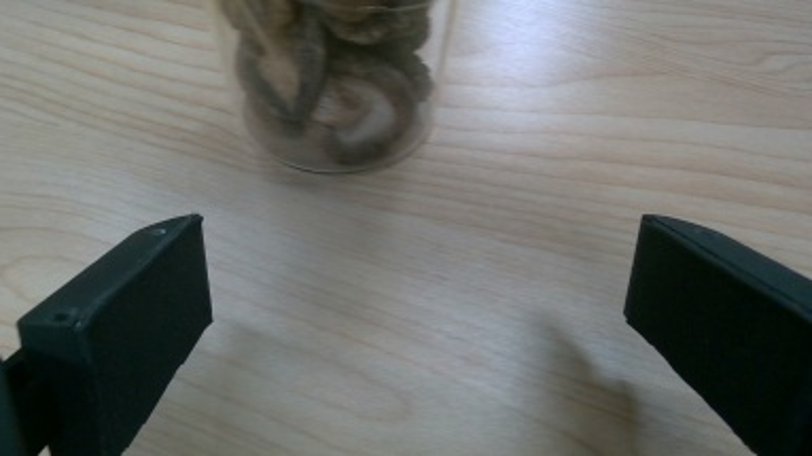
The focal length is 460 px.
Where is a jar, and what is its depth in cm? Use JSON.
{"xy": [331, 13], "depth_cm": 9.0}
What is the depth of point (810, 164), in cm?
14.1
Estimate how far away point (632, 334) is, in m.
0.110
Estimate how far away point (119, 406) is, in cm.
6.2
